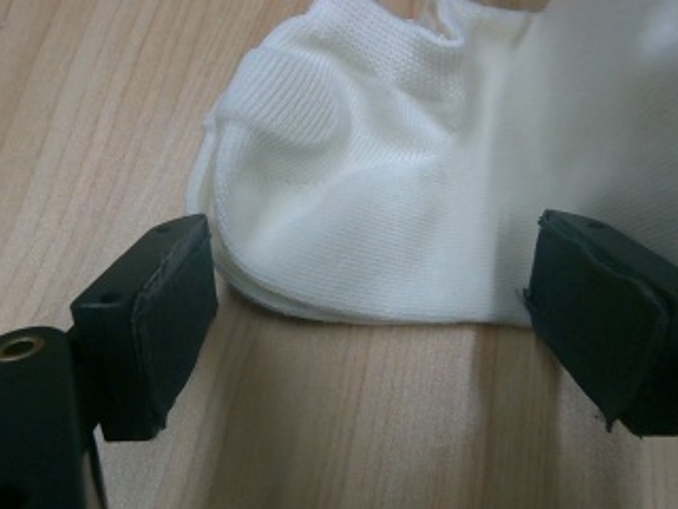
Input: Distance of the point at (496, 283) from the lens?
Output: In camera coordinates, the point at (496, 283) has a depth of 9.7 centimeters.
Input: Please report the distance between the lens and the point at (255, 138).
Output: The point at (255, 138) is at a depth of 8.6 centimeters.
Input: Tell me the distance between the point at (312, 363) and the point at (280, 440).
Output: A straight line from the point at (312, 363) to the point at (280, 440) would be 1.7 centimeters long.
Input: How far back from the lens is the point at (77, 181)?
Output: The estimated depth of the point at (77, 181) from the camera is 11.7 centimeters.
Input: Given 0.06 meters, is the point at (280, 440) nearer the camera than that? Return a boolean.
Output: False
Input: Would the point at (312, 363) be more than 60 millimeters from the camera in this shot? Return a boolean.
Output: True
